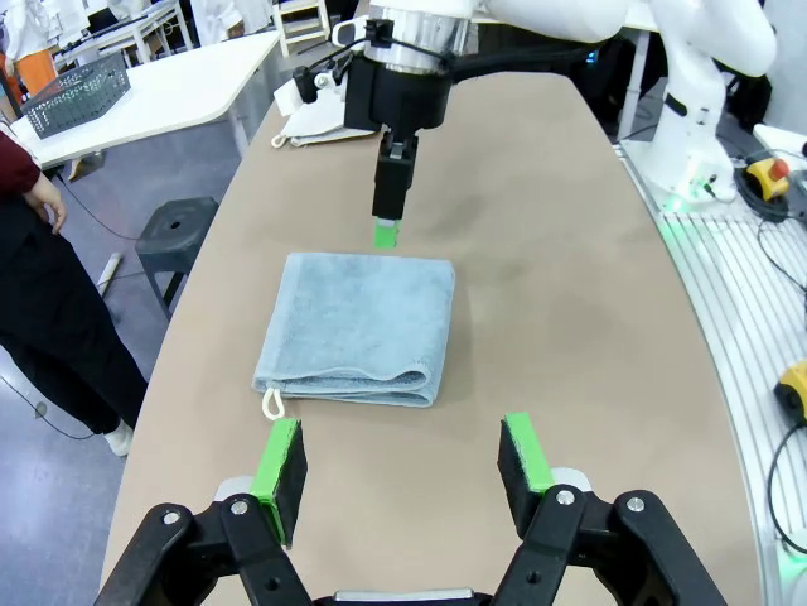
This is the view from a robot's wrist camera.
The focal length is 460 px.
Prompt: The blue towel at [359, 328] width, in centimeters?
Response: 18

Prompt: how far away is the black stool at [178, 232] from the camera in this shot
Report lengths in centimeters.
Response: 134

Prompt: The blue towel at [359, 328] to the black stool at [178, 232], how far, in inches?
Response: 45

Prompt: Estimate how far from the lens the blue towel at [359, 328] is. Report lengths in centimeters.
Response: 45

